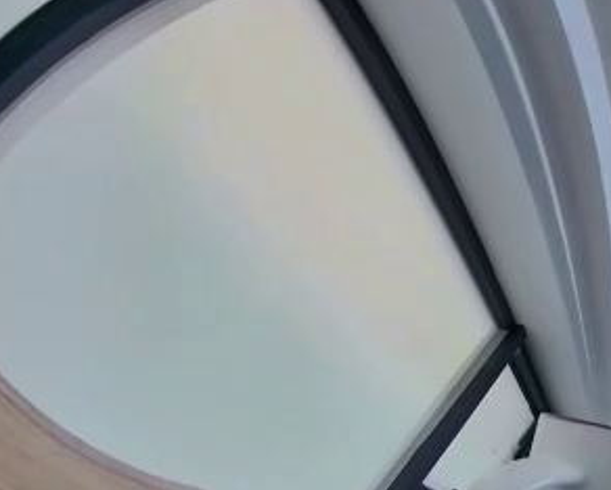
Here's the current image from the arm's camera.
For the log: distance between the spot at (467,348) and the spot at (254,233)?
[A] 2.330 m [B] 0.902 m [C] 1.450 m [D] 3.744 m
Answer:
[B] 0.902 m
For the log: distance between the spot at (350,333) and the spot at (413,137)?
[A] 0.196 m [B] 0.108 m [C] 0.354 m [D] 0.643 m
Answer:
[D] 0.643 m
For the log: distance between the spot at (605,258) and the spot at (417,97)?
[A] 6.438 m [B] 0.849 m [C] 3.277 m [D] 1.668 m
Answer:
[B] 0.849 m
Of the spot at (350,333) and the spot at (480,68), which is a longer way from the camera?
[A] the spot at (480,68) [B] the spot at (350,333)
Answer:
[B] the spot at (350,333)
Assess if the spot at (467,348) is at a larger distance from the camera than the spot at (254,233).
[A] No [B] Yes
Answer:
[B] Yes
